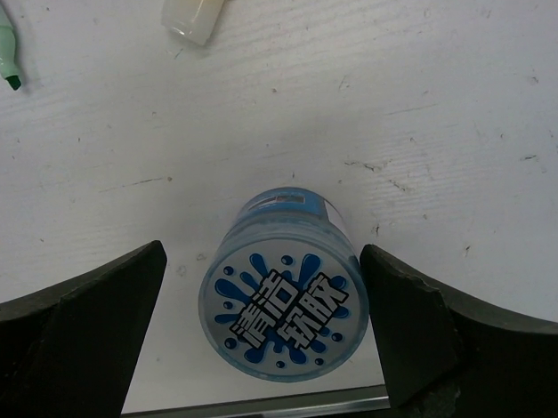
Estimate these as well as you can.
How much farther from the viewer is the spot at (89, 253) than the spot at (100, 285)?
around 10.7 centimetres
Please tell me the depth of the spot at (181, 247) as seen from the camera.
around 19.9 centimetres
farther from camera: the spot at (113, 191) than the spot at (84, 372)?
yes
Determine whether the spot at (454, 409) is located at a distance greater than 10 centimetres from the camera.
no
Estimate how far from the lens the spot at (414, 279) is.
around 10.3 centimetres
distance the spot at (89, 253) and the spot at (100, 285)
around 12.3 centimetres
Quick check: how far is the spot at (454, 409) from the spot at (414, 279)?
around 3.6 centimetres
